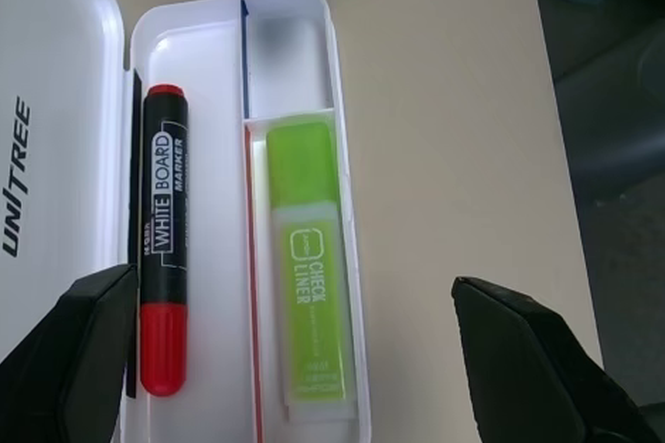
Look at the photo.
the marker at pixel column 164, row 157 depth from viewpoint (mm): 217
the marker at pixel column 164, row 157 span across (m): 0.017
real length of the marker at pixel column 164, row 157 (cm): 12.3
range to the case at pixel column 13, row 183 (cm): 17.4
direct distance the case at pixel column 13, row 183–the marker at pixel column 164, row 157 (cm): 6.1
